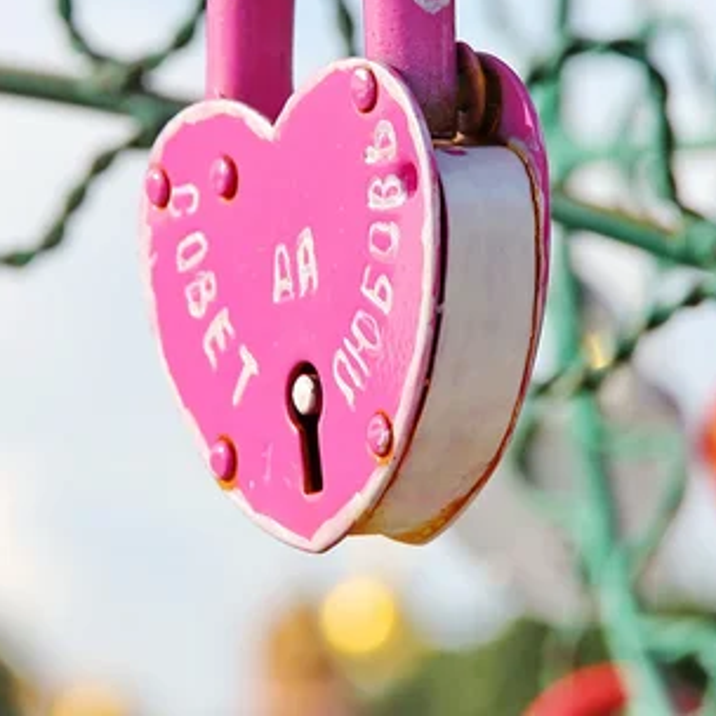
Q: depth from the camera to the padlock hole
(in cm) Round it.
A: 57cm.
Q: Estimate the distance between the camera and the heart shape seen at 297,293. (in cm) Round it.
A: The depth is 57cm.
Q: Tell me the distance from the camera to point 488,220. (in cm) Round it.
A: It's roughly 55cm from the lens.
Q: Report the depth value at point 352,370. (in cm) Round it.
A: 56cm, roughly.
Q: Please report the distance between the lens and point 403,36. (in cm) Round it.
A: 57cm from the camera.
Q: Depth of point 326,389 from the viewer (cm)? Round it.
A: The camera is 57cm from point 326,389.
